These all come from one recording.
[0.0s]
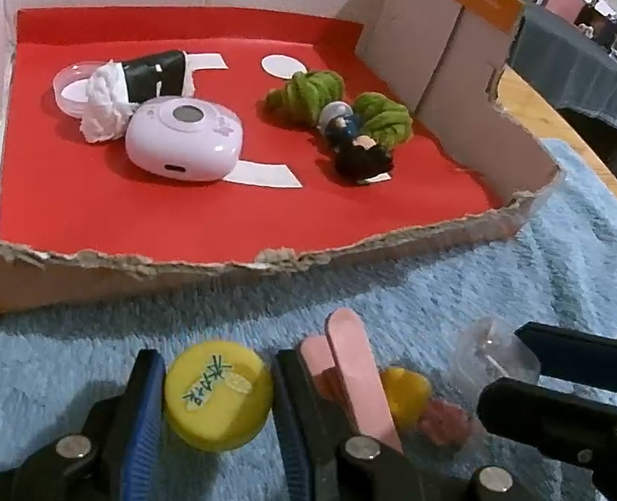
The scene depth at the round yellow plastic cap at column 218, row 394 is 11.1 cm.
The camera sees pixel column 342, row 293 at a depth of 18.6 cm.
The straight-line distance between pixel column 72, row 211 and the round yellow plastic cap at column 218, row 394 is 10.1 cm.
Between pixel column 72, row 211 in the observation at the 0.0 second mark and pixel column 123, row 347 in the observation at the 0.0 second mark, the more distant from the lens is pixel column 72, row 211 in the observation at the 0.0 second mark.
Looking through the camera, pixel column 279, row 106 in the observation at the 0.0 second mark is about 24.9 cm away.
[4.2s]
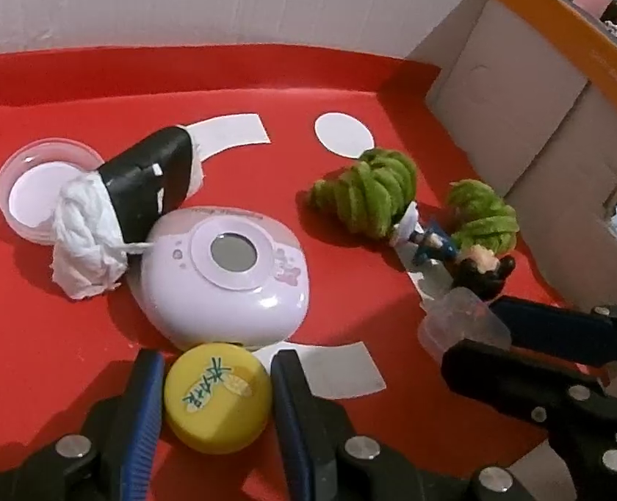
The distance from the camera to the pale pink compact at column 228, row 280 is 12.2 cm.
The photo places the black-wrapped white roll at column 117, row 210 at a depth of 12.0 cm.
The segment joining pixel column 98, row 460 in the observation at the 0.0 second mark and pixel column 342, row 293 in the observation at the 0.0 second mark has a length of 12.8 cm.
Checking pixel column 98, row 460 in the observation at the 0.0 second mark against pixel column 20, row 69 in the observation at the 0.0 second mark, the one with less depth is pixel column 98, row 460 in the observation at the 0.0 second mark.
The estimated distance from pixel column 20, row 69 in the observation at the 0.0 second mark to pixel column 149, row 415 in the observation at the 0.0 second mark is 23.2 cm.
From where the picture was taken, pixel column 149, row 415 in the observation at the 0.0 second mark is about 9.1 cm away.
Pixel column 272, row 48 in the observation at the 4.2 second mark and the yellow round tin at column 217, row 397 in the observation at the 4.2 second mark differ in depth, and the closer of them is the yellow round tin at column 217, row 397 in the observation at the 4.2 second mark.
